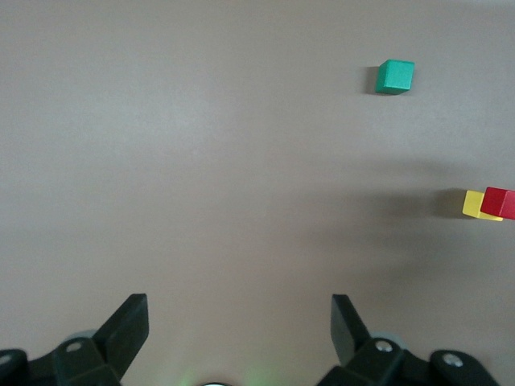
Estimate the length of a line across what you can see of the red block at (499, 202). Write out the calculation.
Physical span ≈ 4.9 cm
Edges: (497, 215), (502, 189)
Apparent span = √((502 - 497)² + (215 - 189)²) = 26 px
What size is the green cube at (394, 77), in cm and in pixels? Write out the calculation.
Physical span ≈ 5.9 cm
Edges: (392, 94), (397, 61)
Apparent span = √((397 - 392)² + (94 - 61)²) = 33 px
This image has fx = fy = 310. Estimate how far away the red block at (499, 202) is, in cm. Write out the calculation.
Depth = focal length · physical span / apparent span = 310 · 4.9 / 26 = 58.4 cm
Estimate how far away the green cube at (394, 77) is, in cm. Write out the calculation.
Depth = focal length · physical span / apparent span = 310 · 5.9 / 33 = 55.4 cm
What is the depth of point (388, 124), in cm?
62.3
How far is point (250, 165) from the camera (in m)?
0.641
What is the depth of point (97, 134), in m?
0.638
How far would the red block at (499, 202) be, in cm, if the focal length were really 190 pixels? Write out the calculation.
Depth = focal length · physical span / apparent span = 190 · 4.9 / 26 = 35.8 cm
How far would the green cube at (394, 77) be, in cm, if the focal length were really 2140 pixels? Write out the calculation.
Depth = focal length · physical span / apparent span = 2140 · 5.9 / 33 = 382.6 cm
